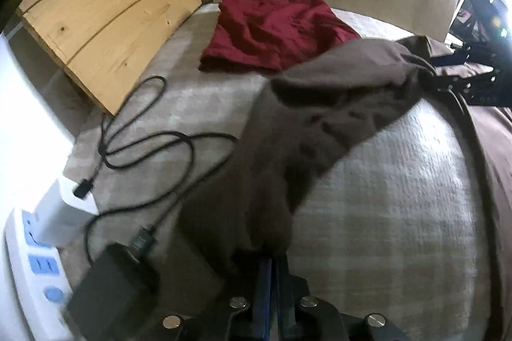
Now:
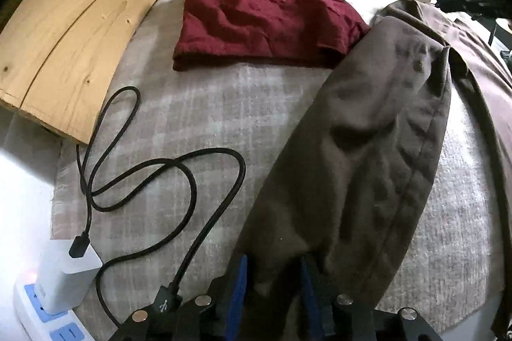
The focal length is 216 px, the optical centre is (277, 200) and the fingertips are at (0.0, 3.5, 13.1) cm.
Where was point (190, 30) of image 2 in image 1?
[217, 39]
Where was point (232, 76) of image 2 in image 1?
[245, 81]
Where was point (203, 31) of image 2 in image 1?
[228, 41]
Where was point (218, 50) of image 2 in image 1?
[237, 58]
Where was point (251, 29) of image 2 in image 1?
[268, 46]
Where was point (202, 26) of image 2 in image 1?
[228, 37]
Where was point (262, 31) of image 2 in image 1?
[277, 49]
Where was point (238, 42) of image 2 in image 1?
[256, 55]
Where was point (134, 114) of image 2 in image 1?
[158, 99]
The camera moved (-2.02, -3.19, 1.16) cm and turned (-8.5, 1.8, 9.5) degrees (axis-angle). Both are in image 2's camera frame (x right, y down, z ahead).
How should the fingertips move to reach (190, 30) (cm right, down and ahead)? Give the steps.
Match in image 1: (217, 39)
Lens distortion: too large to triangulate
Estimated depth ≈ 14.6 cm
Right of the camera ≈ -8.4 cm
Down from the camera ≈ -16.4 cm
Offset = (right, down, depth) − fingertips = (-8.4, -16.4, 14.6) − (0.0, 3.5, 13.1) = (-8.4, -19.9, 1.5) cm
Between the fingers? no
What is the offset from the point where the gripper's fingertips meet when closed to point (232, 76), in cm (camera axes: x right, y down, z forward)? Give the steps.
Match in image 1: (245, 81)
Lens distortion: large, but it mostly cancels out here
With the camera's turn undone = (245, 81) rotated by (8.5, -1.8, -9.5) degrees = (210, 43)
Parallax in y = 43 − 76 = -33 px
Pixels from centre = 43 − 200 = -157 px
Depth = (focal length × move down − pixels from centre × move ahead) ÷ parallax = (216 × (-3.19) − (-157) × 1.16) ÷ (-33) = (-689.04 − (-182.12)) ÷ (-33) = -506.92 ÷ (-33) = 15.4 cm
Right of the camera ≈ -3.7 cm
Down from the camera ≈ -10.2 cm
Offset = (right, down, depth) − fingertips = (-3.7, -10.2, 15.4) − (0.0, 3.5, 13.1) = (-3.7, -13.7, 2.3) cm
Between the fingers? no
